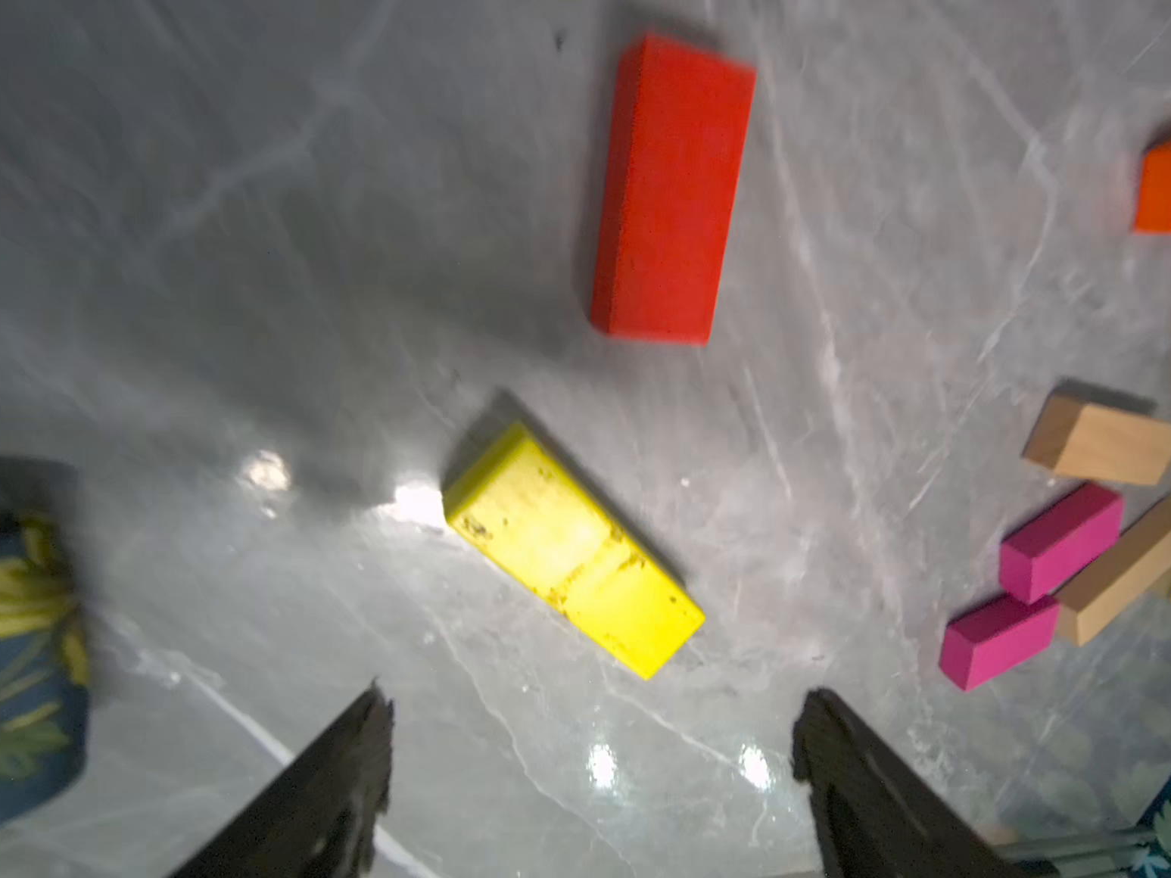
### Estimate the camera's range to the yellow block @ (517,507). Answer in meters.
0.130 m

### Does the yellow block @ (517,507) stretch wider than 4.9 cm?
no

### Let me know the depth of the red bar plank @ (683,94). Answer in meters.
0.110 m

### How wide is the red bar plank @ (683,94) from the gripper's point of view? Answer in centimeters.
3.1 cm

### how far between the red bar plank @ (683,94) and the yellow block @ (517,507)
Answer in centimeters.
9.7 cm

